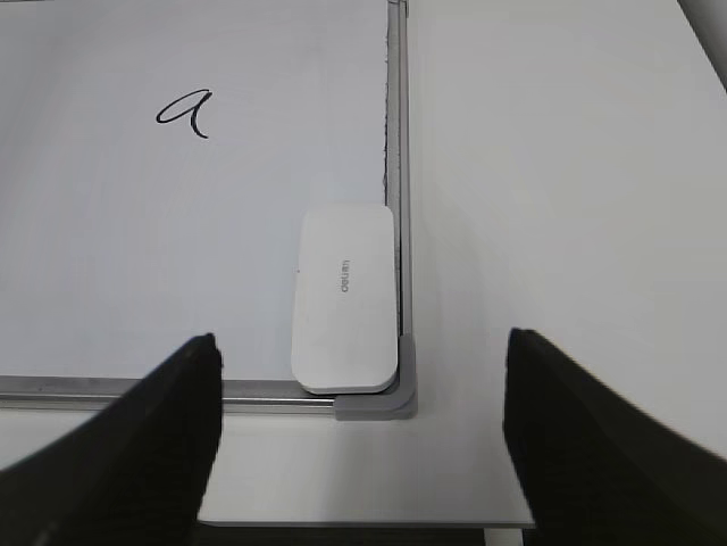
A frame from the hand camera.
- What advance is still needed to bring the fingertips level with the eraser @ (345, 299), in m?
- 0.201m
- How far do I need to slide sideways to line up with the eraser @ (345, 299), in m?
- 0.006m left
